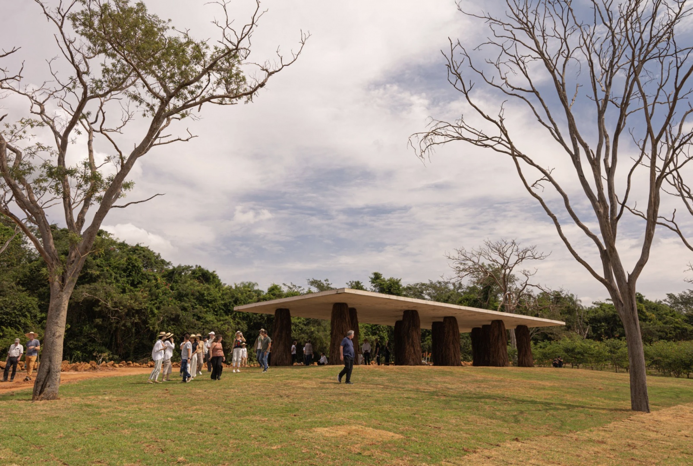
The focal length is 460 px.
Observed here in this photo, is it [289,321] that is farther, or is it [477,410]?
[289,321]

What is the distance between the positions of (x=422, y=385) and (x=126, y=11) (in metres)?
13.7

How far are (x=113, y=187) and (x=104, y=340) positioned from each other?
19304 millimetres

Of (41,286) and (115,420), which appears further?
(41,286)

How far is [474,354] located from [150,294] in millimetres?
22128

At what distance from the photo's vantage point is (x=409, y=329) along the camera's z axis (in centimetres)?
2380

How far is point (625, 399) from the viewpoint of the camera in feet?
45.5

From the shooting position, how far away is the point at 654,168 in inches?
498

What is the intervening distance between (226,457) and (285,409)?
337 centimetres

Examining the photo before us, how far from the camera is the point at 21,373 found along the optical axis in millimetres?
19641

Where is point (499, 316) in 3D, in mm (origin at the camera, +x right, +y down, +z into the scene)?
(9120, 4952, 27312)

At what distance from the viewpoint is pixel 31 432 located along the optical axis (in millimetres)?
7145

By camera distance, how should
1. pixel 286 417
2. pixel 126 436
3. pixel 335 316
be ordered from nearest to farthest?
pixel 126 436
pixel 286 417
pixel 335 316

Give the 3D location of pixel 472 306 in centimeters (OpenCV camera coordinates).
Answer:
(1319, 767, 4803)

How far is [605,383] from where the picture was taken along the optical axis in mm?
18172

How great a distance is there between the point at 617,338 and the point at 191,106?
41975mm

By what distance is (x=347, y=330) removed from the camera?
2066 cm

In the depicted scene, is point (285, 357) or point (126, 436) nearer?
point (126, 436)

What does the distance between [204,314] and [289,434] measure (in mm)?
25648

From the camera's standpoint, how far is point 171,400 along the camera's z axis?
10617 millimetres

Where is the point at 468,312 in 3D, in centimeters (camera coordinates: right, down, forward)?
(668, 435, 2503)

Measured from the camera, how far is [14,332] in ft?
77.3

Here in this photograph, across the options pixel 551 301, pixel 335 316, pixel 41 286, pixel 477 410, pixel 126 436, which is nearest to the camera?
pixel 126 436
